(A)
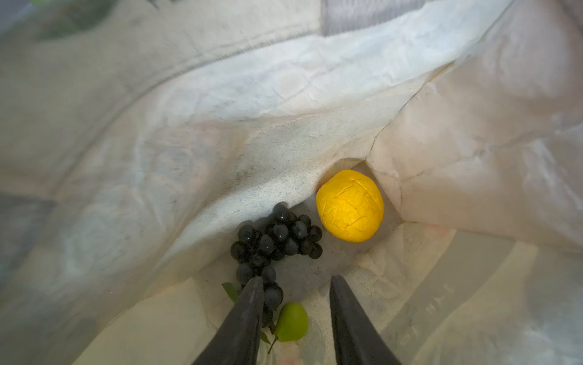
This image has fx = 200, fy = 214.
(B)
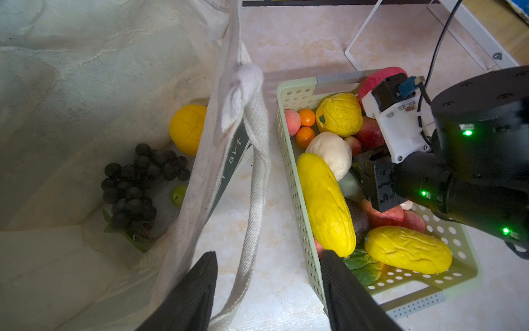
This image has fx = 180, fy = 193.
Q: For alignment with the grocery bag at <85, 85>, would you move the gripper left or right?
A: The grocery bag at <85, 85>? left.
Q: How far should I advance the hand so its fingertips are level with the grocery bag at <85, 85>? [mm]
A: 146 millimeters ahead.
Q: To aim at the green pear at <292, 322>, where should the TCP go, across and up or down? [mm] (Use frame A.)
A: The offset is 2 millimeters left and 140 millimeters down.
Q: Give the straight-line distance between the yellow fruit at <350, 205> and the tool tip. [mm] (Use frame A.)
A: Looks like 122 millimeters.
